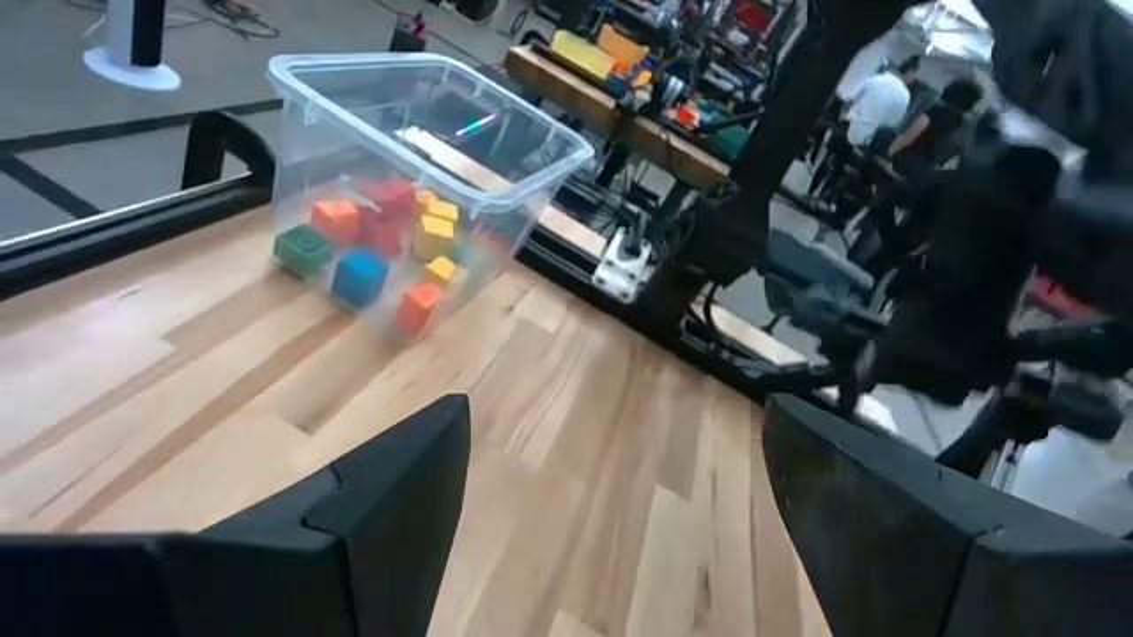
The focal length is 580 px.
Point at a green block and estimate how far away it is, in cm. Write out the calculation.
Pixel: (305, 248)
Edge pixels: (283, 233), (322, 266)
Span in pixels = sqrt((322 - 283)^2 + (266 - 233)^2) = 51 px
Physical span: about 3.9 cm
Depth = focal length * physical span / span in pixels = 580 * 3.9 / 51 = 44.4 cm
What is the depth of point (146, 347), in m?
0.342
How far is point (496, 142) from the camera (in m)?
0.592
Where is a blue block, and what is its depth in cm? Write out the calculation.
Pixel: (360, 275)
Edge pixels: (339, 268), (381, 289)
Span in pixels = sqrt((381 - 339)^2 + (289 - 268)^2) = 47 px
Physical span: about 3.7 cm
Depth = focal length * physical span / span in pixels = 580 * 3.7 / 47 = 45.7 cm
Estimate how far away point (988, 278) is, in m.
0.315
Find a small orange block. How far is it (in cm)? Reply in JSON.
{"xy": [422, 298], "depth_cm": 42.3}
